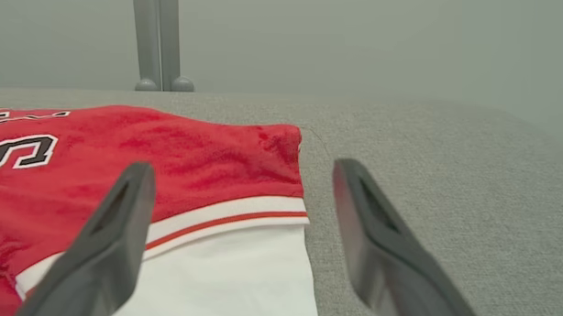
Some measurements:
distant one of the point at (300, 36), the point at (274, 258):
The point at (300, 36)
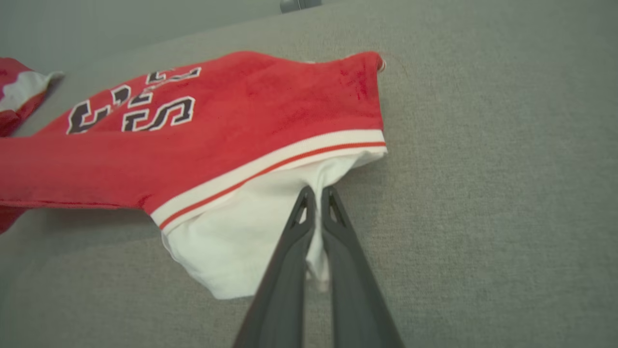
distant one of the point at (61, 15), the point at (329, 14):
The point at (61, 15)
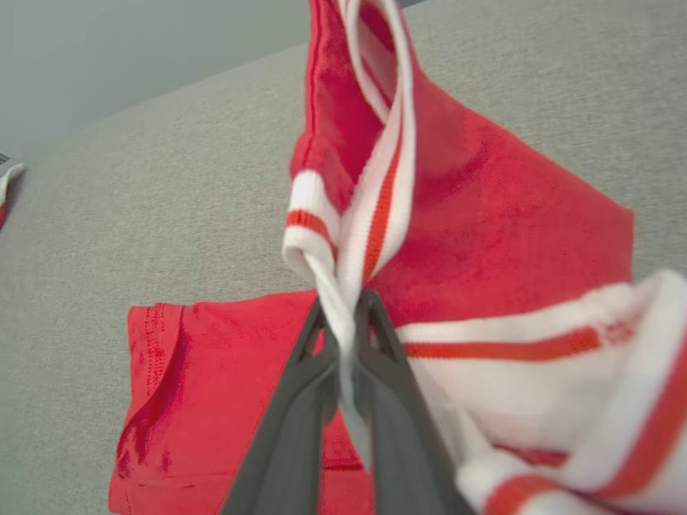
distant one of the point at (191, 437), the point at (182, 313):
The point at (182, 313)
